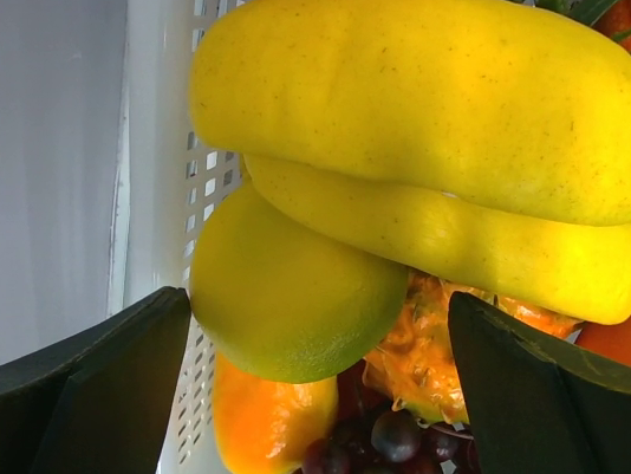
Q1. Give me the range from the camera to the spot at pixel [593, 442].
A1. 69 millimeters

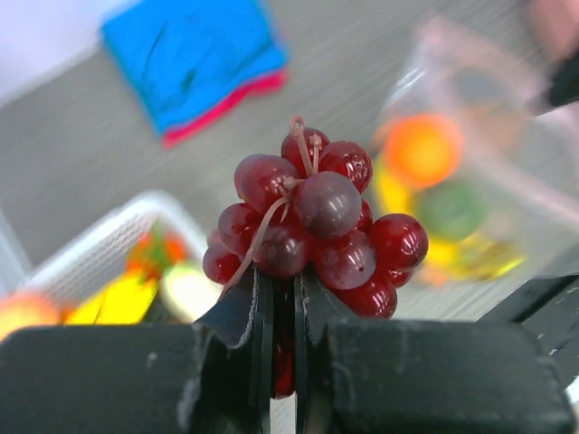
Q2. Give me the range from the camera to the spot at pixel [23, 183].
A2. 541 millimeters

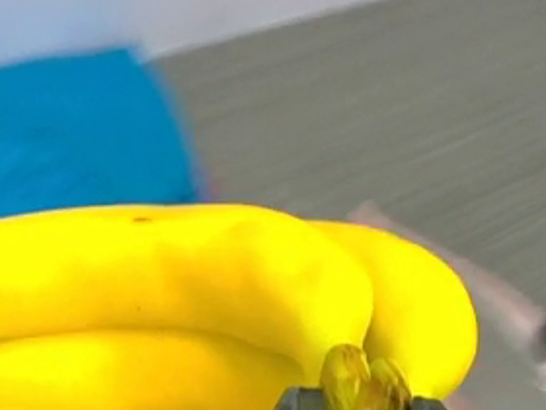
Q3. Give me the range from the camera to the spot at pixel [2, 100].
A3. 689 millimeters

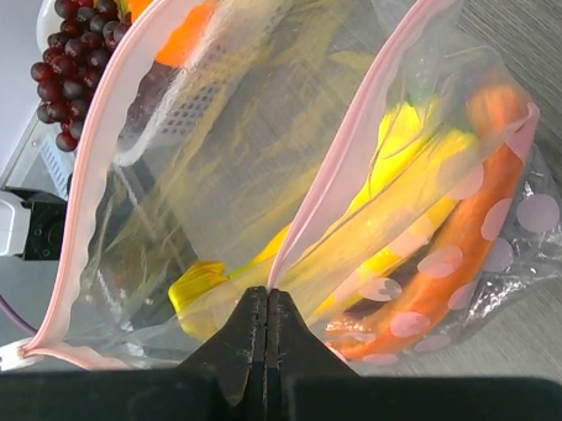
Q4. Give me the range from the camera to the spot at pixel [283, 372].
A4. 81 millimeters

